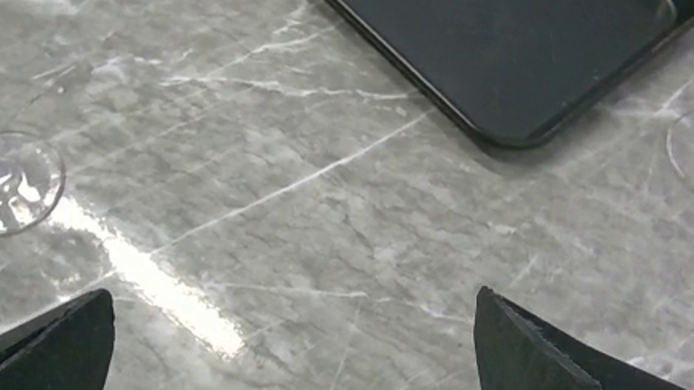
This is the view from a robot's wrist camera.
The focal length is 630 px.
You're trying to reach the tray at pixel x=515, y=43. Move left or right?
right
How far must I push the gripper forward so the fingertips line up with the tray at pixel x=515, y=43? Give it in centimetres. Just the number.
31.6
